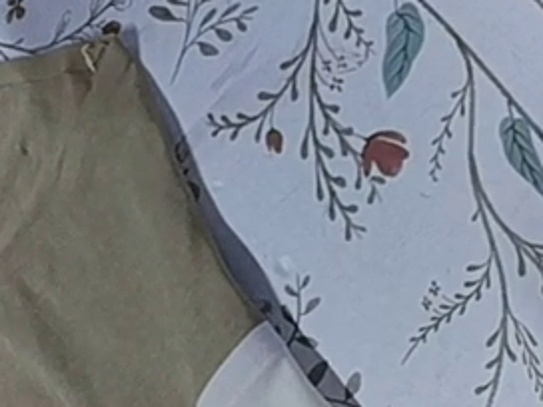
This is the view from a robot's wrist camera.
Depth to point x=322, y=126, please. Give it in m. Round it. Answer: Approx. 0.17 meters
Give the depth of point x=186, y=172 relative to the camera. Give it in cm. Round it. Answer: Approx. 19 centimeters
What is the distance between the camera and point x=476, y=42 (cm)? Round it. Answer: Approx. 15 centimeters
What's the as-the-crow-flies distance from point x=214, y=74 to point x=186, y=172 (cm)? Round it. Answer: Approx. 3 centimeters
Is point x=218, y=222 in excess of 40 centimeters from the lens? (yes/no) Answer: No
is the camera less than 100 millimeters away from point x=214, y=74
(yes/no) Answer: No
